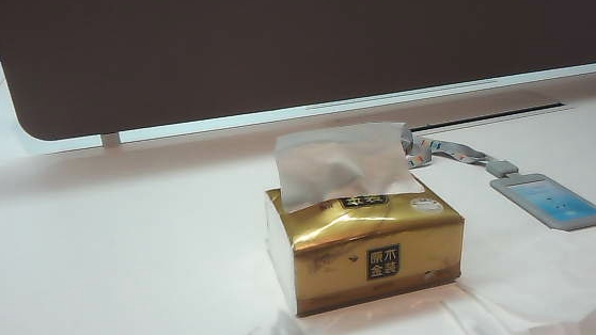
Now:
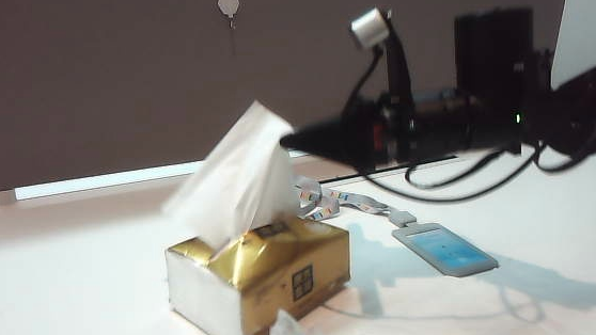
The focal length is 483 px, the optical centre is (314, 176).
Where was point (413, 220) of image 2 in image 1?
[515, 170]
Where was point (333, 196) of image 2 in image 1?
[425, 145]
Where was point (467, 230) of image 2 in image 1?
[576, 183]
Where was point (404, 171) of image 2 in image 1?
[506, 119]
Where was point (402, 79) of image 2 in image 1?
moved
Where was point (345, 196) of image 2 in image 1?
[438, 145]
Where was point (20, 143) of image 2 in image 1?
[122, 88]
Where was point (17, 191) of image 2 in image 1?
[122, 134]
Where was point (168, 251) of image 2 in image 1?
[266, 193]
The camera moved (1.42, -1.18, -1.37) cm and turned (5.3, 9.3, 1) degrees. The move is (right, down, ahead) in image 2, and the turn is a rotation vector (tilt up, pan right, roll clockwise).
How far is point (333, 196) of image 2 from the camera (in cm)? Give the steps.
Match in image 1: (425, 145)
Lens distortion: small
With the camera's turn undone = (425, 145) rotated by (-5.3, -9.3, -1) degrees = (344, 189)
Shift in x = 344 − 333 = 11 px
Pixels from centre = 344 − 314 = 30 px
Depth = (focal length × move right − pixels from centre × move ahead) ÷ shift = (483 × 1.42 − 30 × (-1.37)) ÷ 11 = (685.86 − (-41.1)) ÷ 11 = 726.96 ÷ 11 = 66.1 cm
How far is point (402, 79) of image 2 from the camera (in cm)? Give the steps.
Match in image 1: it moved, so can't triangulate
Estimated depth ≈ 38.8 cm
